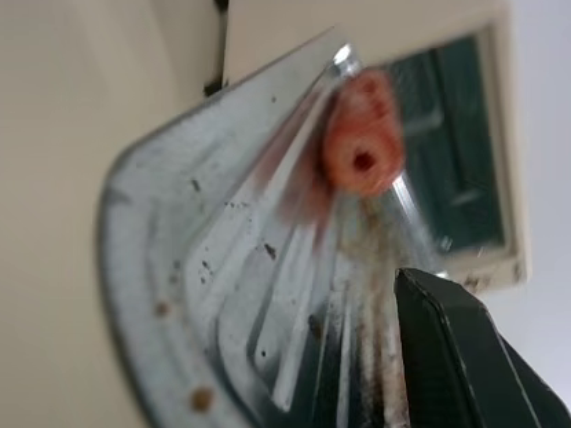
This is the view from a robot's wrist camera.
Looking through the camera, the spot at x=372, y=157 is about 12.2 cm away.
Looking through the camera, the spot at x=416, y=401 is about 7.5 cm away.
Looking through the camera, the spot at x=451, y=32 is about 30.7 cm away.
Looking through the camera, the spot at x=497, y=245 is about 48.0 cm away.
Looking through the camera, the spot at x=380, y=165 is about 12.2 cm away.
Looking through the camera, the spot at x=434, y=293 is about 7.9 cm away.
